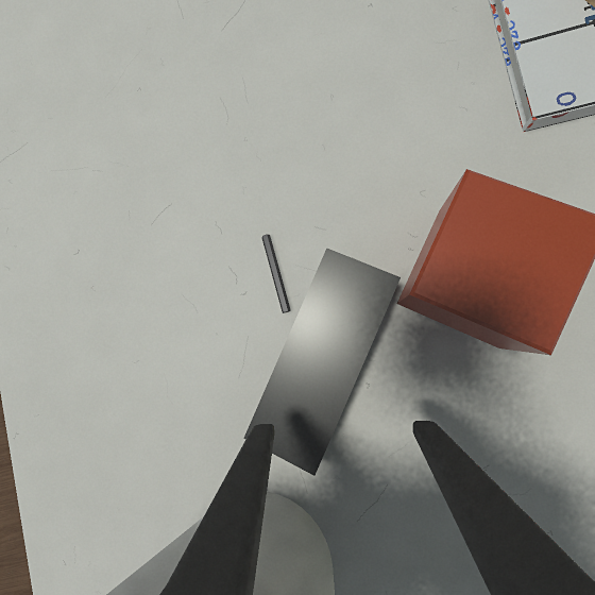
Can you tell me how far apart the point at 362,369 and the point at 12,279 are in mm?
190

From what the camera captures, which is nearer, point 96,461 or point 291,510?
point 291,510

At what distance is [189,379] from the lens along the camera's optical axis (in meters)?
0.176

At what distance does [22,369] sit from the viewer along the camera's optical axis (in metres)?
0.192

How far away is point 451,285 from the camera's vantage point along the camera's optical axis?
0.383ft

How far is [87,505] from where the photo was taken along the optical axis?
180mm

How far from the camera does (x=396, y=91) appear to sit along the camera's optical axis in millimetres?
171

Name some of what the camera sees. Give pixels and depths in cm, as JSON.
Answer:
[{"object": "cube", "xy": [503, 265], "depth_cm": 11.5}, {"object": "block", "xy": [323, 357], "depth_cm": 14.7}]

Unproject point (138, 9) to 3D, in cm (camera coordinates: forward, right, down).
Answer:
(20.0, -8.6, -15.6)

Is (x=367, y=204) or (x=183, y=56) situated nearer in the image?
(x=367, y=204)

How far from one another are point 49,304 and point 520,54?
249 millimetres

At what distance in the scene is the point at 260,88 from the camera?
183mm

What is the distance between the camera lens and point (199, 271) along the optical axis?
18.0 centimetres

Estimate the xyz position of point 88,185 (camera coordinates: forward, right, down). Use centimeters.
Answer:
(19.5, -11.1, -5.9)

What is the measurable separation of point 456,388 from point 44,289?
0.686 feet

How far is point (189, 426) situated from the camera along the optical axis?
0.174m
